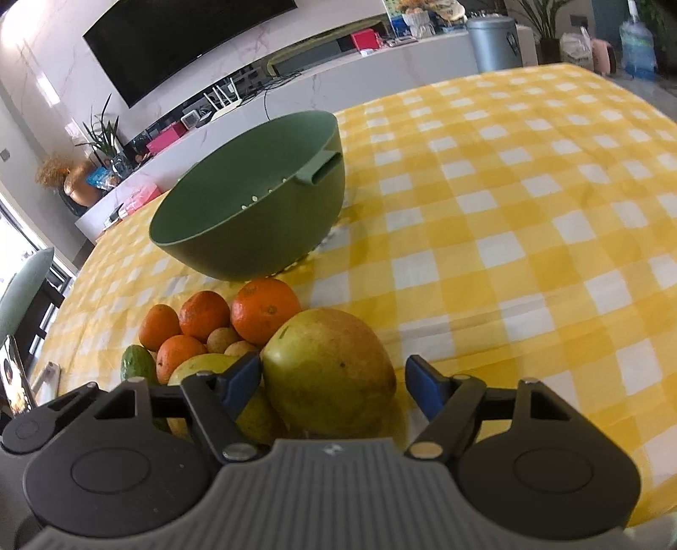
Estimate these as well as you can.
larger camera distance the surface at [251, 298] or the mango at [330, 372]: The surface at [251, 298]
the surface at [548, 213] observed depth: 19.6 cm
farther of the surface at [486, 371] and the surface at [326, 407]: The surface at [486, 371]
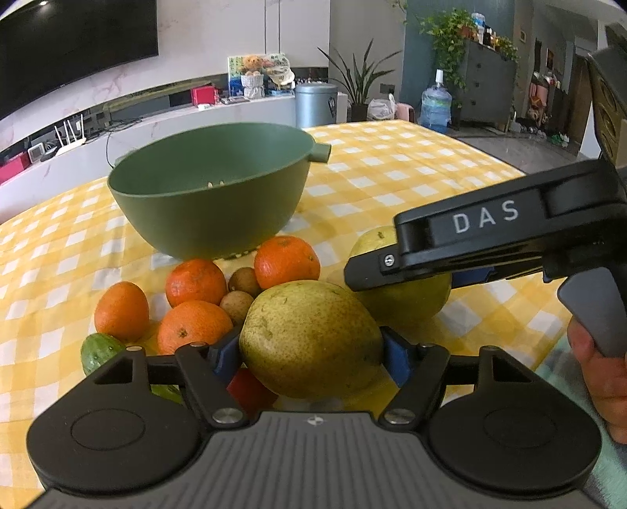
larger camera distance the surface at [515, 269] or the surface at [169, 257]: The surface at [169, 257]
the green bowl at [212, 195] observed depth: 17.6 cm
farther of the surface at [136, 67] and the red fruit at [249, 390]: The surface at [136, 67]
